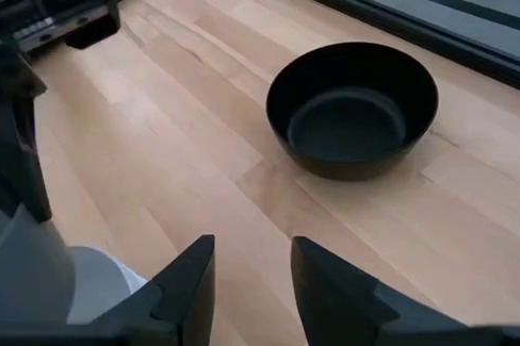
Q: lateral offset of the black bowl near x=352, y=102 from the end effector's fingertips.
Right: 13.3 cm.
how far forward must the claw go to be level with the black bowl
31.7 cm.
